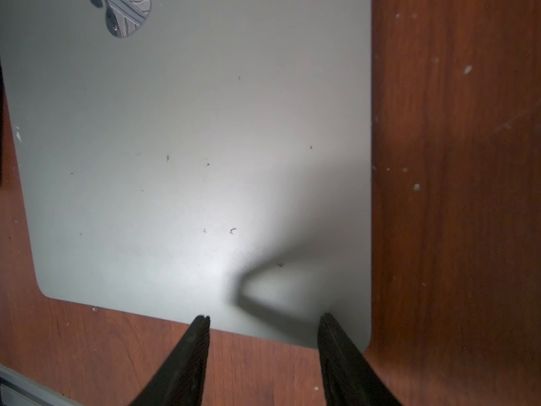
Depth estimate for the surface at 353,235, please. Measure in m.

0.094m

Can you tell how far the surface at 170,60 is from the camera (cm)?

10.8cm

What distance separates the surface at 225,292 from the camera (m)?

0.116m

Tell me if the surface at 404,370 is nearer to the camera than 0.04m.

no

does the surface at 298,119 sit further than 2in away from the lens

yes

